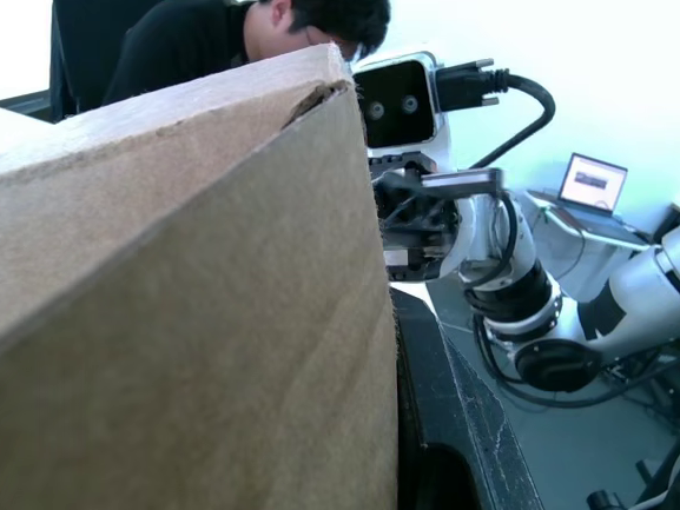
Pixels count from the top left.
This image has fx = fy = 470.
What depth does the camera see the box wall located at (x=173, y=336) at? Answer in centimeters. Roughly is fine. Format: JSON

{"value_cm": 4}

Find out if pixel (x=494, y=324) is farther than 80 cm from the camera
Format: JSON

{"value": false}

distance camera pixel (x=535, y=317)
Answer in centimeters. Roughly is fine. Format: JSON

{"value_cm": 37}

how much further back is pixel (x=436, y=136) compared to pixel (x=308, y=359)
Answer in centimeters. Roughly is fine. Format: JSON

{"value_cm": 17}

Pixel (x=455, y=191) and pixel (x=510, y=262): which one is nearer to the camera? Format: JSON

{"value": "pixel (x=455, y=191)"}

